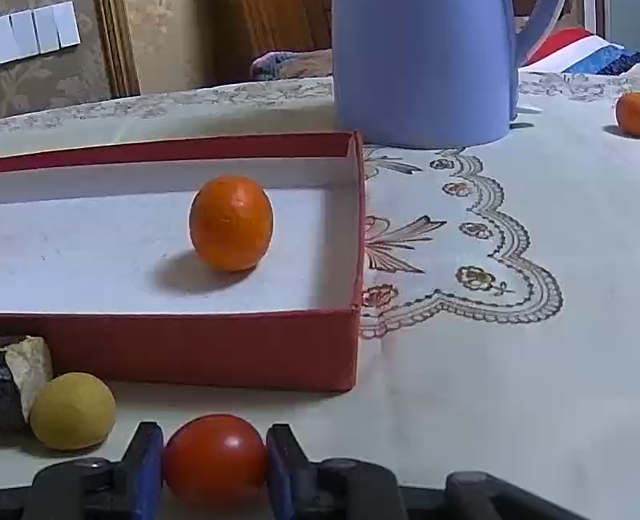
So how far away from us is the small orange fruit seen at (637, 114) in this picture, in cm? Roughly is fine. 46cm
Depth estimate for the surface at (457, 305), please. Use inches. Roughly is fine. 10in
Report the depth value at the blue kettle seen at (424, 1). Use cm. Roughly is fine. 41cm
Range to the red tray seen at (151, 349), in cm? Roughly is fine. 20cm
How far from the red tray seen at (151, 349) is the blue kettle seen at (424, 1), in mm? 334mm
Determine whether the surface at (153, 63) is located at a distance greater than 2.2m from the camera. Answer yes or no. no
